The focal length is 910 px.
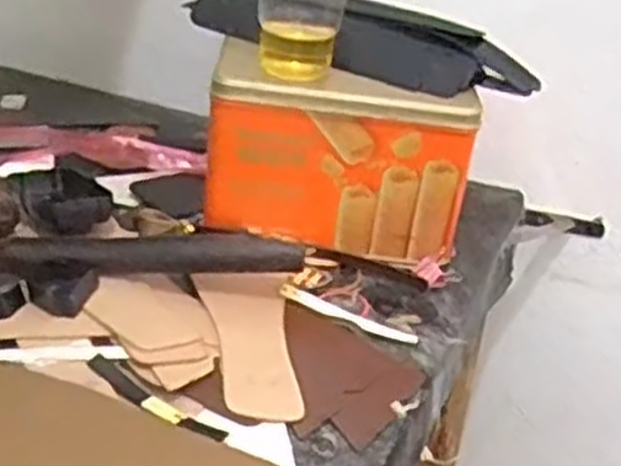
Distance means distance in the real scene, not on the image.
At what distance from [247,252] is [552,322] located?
0.420m

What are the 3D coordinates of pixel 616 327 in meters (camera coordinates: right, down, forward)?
(0.287, 0.089, 0.852)

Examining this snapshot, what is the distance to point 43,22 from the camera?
952mm

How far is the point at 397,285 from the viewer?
636mm

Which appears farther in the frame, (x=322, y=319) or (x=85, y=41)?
(x=85, y=41)

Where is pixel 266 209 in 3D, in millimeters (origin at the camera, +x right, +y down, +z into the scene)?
(-31, -17, 644)

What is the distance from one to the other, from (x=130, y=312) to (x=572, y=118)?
0.428 meters

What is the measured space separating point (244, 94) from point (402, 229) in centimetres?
15.0

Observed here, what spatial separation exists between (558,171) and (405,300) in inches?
10.26

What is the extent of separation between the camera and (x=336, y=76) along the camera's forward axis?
627 mm

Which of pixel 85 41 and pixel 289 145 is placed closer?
pixel 289 145

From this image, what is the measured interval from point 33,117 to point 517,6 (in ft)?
1.493

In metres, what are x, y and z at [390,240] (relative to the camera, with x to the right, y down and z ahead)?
(0.058, 0.005, 0.658)

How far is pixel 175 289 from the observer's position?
0.579 m

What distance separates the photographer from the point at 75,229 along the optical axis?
609 mm

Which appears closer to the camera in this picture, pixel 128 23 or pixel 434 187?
pixel 434 187

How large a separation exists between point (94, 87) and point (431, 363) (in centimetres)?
53.7

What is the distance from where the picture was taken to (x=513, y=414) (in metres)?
0.920

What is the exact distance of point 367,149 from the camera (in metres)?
0.620

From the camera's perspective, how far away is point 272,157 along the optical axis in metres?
0.627

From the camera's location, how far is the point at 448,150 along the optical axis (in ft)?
2.033

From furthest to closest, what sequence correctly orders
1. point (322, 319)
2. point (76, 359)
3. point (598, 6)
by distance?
point (598, 6)
point (322, 319)
point (76, 359)

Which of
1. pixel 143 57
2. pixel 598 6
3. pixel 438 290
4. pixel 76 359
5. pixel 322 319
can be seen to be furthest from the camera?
pixel 143 57
